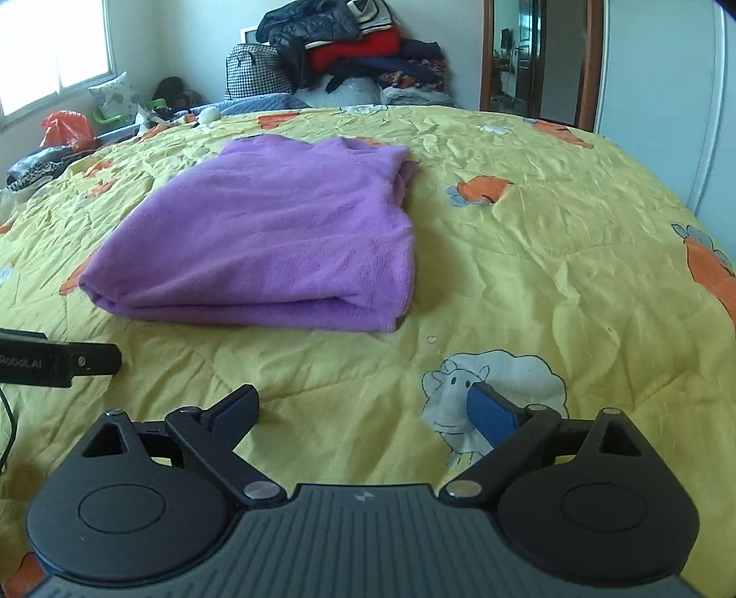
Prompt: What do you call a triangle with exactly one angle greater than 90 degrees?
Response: An obtuse triangle

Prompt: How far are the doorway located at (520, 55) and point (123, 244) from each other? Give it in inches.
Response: 182.0

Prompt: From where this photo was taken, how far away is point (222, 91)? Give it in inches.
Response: 88.6

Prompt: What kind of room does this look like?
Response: A bedroom

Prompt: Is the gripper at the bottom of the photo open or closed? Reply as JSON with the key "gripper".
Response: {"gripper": "open"}

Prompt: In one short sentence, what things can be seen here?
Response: A folded purple cloth on a yellow patterned bed cover, a pile of clothes, a red plastic bag, a window, a doorway and a black gripper.

